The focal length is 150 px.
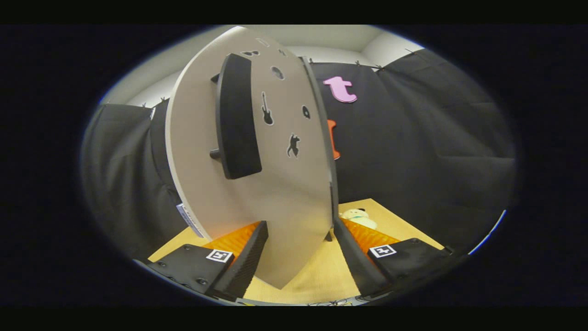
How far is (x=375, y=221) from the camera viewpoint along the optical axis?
57.4 centimetres

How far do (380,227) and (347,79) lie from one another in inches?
41.88

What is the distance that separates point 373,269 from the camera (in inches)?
2.34

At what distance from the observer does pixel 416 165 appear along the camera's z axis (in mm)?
825

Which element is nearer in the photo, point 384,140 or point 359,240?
point 359,240

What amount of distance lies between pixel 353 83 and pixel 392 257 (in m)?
1.145

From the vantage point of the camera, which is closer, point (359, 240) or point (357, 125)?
point (359, 240)

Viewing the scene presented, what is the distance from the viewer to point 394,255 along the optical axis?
6.4 cm

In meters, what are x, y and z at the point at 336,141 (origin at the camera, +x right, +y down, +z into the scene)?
(0.243, -0.214, 0.910)

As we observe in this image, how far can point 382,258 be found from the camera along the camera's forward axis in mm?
65

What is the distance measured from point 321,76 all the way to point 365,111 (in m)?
0.419

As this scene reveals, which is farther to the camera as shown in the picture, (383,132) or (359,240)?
(383,132)

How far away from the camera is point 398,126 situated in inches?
33.35

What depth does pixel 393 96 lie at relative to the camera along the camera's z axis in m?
0.808

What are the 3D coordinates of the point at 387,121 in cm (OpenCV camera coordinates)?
(62.4, -40.0, 85.5)

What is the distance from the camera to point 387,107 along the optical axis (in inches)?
32.97

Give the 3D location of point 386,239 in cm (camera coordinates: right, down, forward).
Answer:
(6.9, 6.1, 9.0)

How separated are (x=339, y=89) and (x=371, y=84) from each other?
273 millimetres

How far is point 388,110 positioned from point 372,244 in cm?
110.6

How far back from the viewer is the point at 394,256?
62mm

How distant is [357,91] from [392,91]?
0.299m
